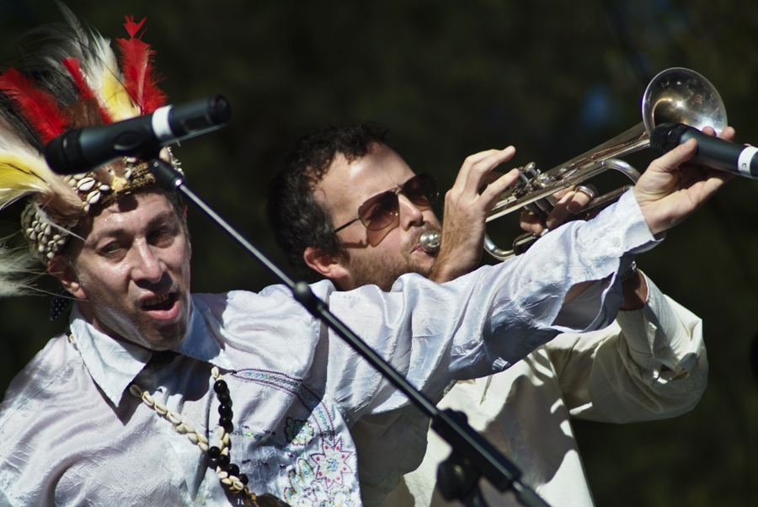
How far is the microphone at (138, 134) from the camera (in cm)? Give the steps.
Opposite edges: (46, 161), (231, 114)
Physical span across the view: about 23.3 cm
Span in the image = sqrt((231 - 46)^2 + (161 - 114)^2) = 191 px
Focal length: about 5400 px
Depth = focal length * physical span / span in the image = 5400 * 23.3 / 191 = 658.7 cm
